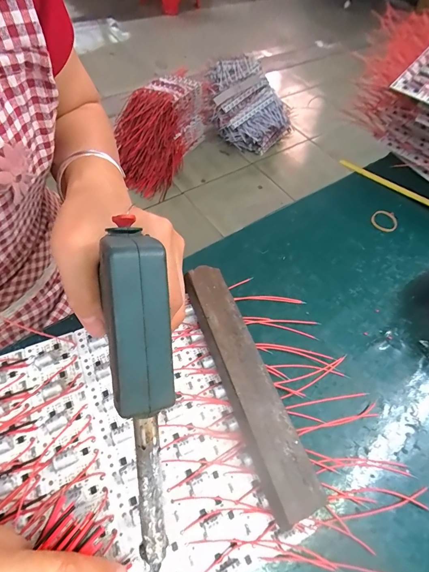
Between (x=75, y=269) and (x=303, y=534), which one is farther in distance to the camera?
(x=303, y=534)

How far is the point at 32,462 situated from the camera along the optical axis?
22.2 centimetres

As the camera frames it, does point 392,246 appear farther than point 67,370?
Yes

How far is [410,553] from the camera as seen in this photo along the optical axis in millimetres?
210

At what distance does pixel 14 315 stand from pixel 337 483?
1.067 ft

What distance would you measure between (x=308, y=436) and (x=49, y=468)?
0.616ft

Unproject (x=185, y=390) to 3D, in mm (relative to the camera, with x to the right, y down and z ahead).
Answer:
(-23, 84, 257)

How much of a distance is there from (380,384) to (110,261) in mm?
244

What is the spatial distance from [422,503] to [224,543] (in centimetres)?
14.3

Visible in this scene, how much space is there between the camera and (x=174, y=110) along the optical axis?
1451mm

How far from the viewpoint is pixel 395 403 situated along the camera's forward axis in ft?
0.85

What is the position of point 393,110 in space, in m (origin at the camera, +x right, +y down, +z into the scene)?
(0.230, -0.226, 0.411)

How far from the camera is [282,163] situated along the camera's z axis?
159.2cm

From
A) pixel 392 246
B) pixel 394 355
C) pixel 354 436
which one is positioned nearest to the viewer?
pixel 354 436

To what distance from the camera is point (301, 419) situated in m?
0.25

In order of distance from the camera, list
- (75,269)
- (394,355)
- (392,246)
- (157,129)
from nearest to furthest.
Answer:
1. (75,269)
2. (394,355)
3. (392,246)
4. (157,129)

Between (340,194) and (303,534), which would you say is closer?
(303,534)

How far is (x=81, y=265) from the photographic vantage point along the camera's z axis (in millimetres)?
187

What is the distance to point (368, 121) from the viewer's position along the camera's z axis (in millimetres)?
505

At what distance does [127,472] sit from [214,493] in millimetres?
62

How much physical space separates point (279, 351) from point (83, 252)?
0.588 feet

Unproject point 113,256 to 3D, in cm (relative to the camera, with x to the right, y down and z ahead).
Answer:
(-4.4, -1.3, 13.9)

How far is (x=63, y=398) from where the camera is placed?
24.8cm
